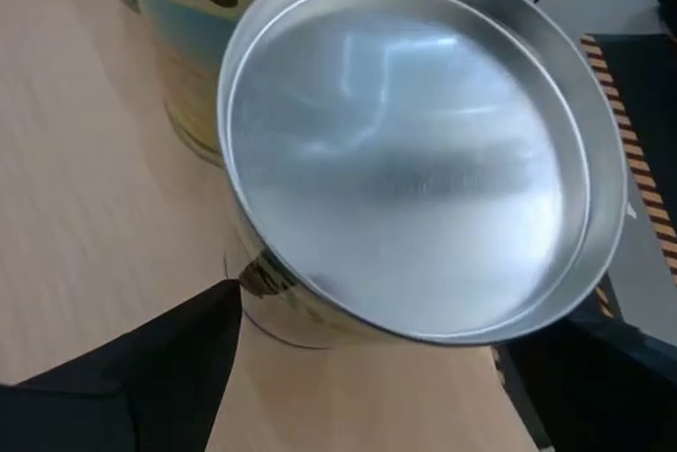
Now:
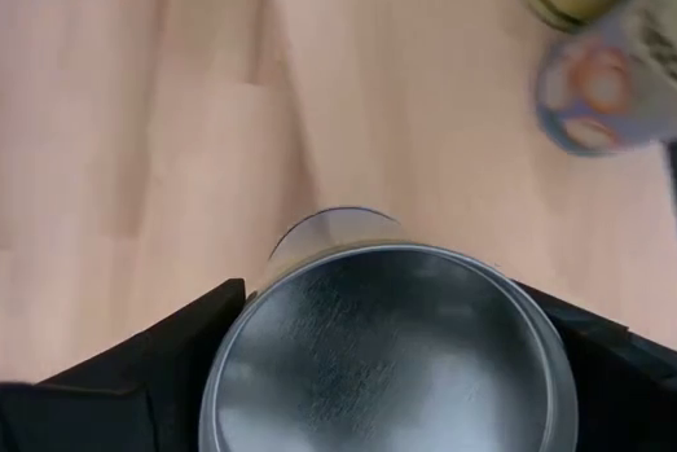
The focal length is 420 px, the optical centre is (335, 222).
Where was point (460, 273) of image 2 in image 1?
moved
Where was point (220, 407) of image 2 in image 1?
moved
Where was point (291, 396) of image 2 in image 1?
moved
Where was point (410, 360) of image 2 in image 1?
moved
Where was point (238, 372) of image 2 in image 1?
moved
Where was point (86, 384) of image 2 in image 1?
on the gripper
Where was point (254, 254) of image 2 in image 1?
out of view
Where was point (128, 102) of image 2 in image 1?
out of view
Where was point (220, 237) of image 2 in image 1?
out of view
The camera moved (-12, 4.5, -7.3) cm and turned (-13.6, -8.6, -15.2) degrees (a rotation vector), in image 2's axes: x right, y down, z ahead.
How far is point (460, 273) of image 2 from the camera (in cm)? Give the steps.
In image 1: it moved, so can't triangulate
Estimated depth ≈ 8.7 cm
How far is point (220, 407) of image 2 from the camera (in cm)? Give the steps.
In image 1: it moved, so can't triangulate
Estimated depth ≈ 8.0 cm
